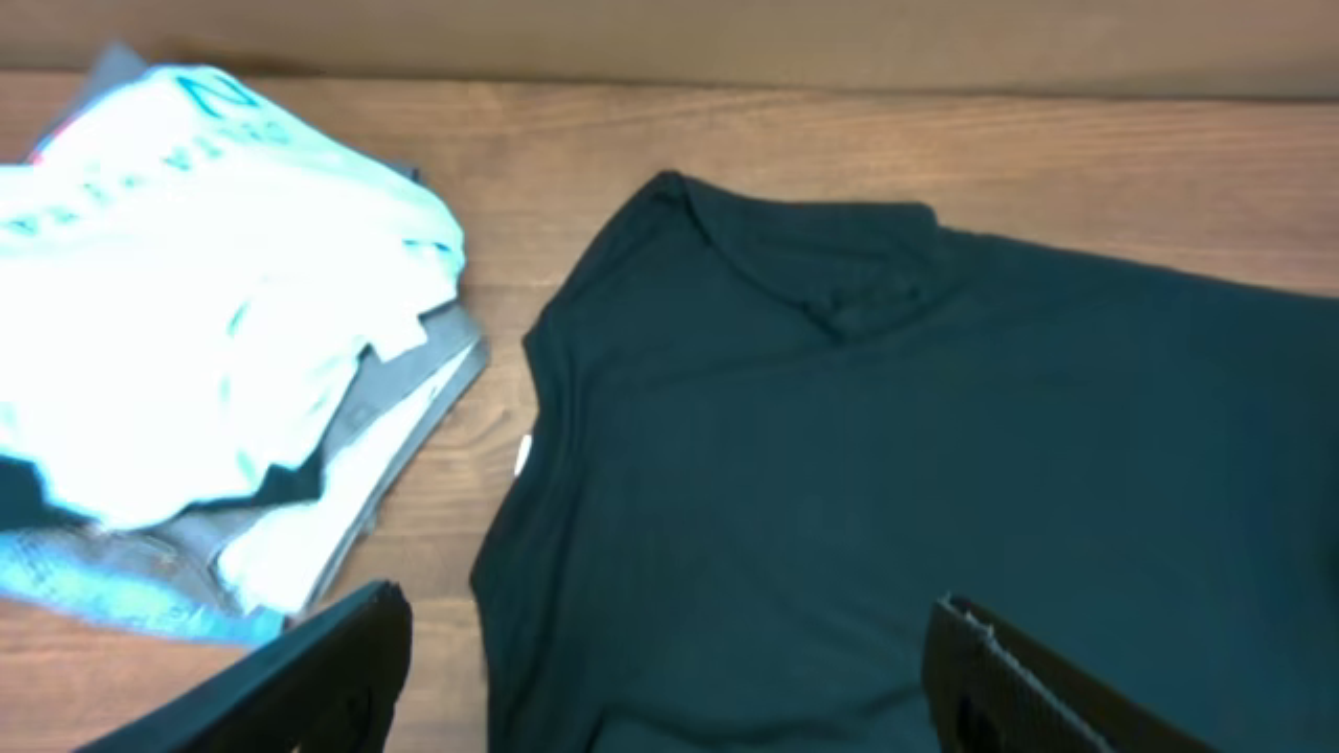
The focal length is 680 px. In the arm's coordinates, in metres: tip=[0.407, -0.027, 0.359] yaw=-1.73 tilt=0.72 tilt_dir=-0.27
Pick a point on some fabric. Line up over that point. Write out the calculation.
Fabric: at (886, 408)
Going straight down, the gripper lands at: (612, 569)
Offset right in the picture: about 0.192 m
Offset up in the picture: about 0.114 m
Picture right, in the arm's axes = (cos(yaw), sin(yaw)) = (cos(-1.73), sin(-1.73)) = (-0.159, -0.987)
Picture up, in the arm's axes = (-sin(yaw), cos(yaw)) = (0.987, -0.159)
Move = offset right * picture right + offset up * picture up = 0.192 * (-0.159, -0.987) + 0.114 * (0.987, -0.159) = (0.082, -0.208) m
New position = tip + move = (0.407, -0.027) + (0.082, -0.208) = (0.489, -0.235) m
Length of the move = sqrt(0.082^2 + (-0.208)^2) = 0.224 m
Lined up already (within 0.02 m)? 0.224 >= 0.02, so no
